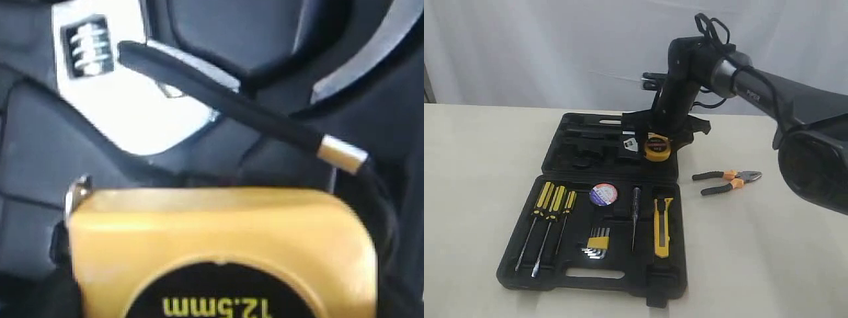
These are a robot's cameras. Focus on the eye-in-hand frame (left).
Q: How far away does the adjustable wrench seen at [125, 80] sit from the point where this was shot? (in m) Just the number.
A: 0.157
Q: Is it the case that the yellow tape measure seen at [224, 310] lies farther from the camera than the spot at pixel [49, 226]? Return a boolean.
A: false
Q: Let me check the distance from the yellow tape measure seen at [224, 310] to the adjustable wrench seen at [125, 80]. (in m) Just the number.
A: 0.084
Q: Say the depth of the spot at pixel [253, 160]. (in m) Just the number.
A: 0.153
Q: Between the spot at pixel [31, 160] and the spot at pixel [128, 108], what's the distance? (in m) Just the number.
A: 0.034
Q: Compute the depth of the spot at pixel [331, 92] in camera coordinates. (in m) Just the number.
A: 0.143
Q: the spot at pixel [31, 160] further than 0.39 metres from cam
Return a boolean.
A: false
